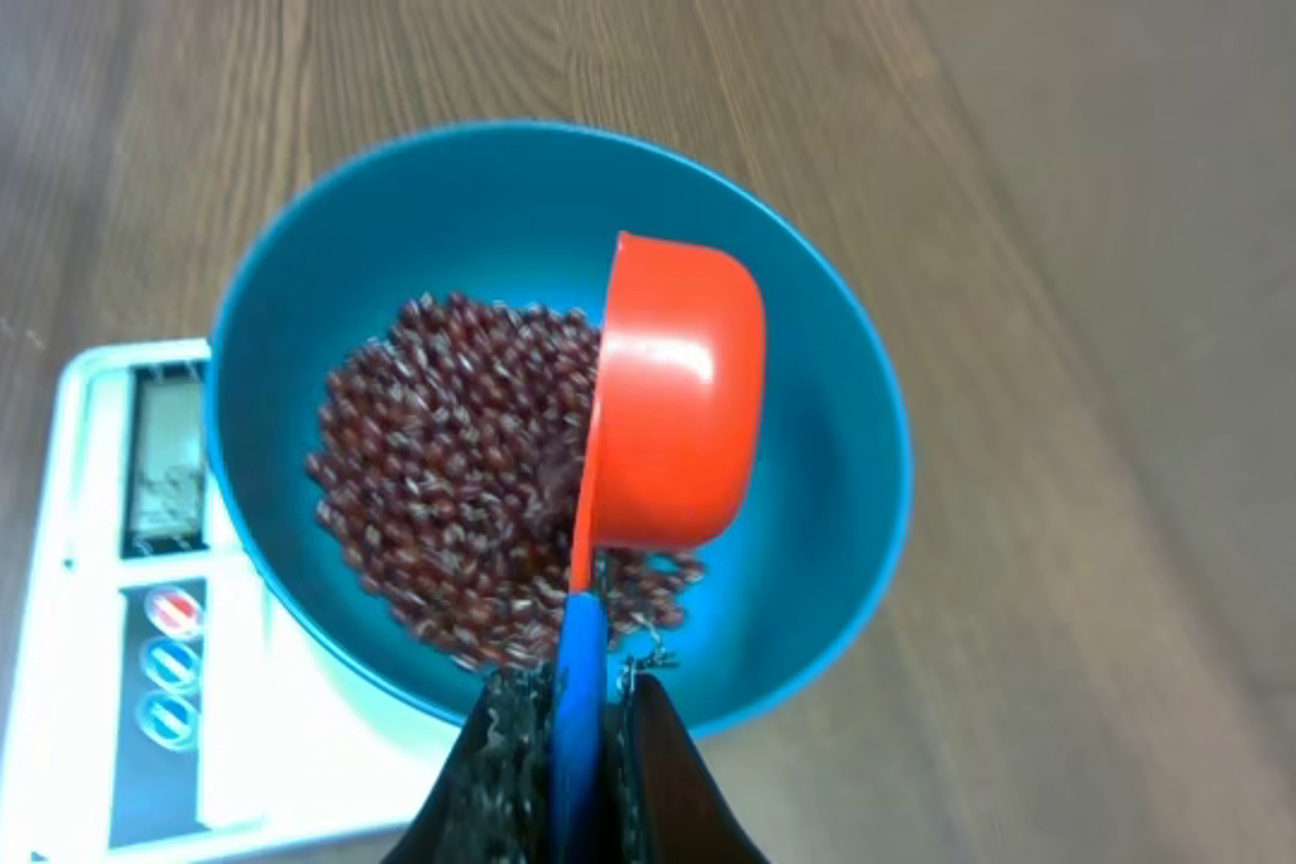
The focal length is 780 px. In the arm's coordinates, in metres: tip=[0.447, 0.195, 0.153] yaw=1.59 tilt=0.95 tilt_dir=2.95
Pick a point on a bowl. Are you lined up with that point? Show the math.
Bowl: at (848, 483)
Spot straight below the gripper: (599, 714)
Error right in the picture ≈ 0.088 m
Error up in the picture ≈ 0.072 m
Picture right, in the arm's axes = (cos(yaw), sin(yaw)) = (cos(1.59), sin(1.59)) = (-0.019, 1.000)
Picture up, in the arm's axes = (-sin(yaw), cos(yaw)) = (-1.000, -0.019)
Move = error right × picture right + error up × picture up = 0.088 × (-0.019, 1.000) + 0.072 × (-1.000, -0.019) = (-0.074, 0.087) m
New position = tip + move = (0.447, 0.195) + (-0.074, 0.087) = (0.373, 0.282) m
Distance to move = √((-0.074)² + 0.087²) = 0.114 m
Lined up (within 0.02 m)? 0.114 ≥ 0.02, so no
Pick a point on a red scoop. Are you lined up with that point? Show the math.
Red scoop: at (680, 409)
Spot straight below the gripper: (599, 714)
Error right in the picture ≈ 0.018 m
Error up in the picture ≈ 0.053 m
Picture right, in the arm's axes = (cos(yaw), sin(yaw)) = (cos(1.59), sin(1.59)) = (-0.019, 1.000)
Picture up, in the arm's axes = (-sin(yaw), cos(yaw)) = (-1.000, -0.019)
Move = error right × picture right + error up × picture up = 0.018 × (-0.019, 1.000) + 0.053 × (-1.000, -0.019) = (-0.053, 0.017) m
New position = tip + move = (0.447, 0.195) + (-0.053, 0.017) = (0.394, 0.212) m
Distance to move = √((-0.053)² + 0.017²) = 0.056 m
Lined up (within 0.02 m)? 0.056 ≥ 0.02, so no
